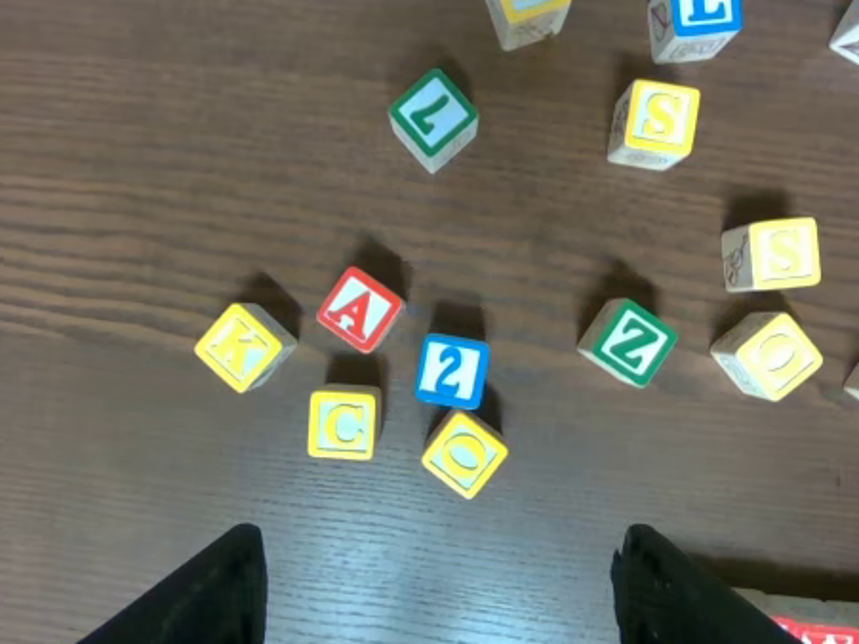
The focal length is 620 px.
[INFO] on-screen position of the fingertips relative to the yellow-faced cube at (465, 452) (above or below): below
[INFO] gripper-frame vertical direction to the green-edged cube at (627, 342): down
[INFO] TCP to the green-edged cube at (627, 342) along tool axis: 17.7 cm
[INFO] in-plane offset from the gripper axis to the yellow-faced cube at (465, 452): 1.4 cm to the right, 9.6 cm down
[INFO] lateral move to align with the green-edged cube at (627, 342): 8.6 cm to the right
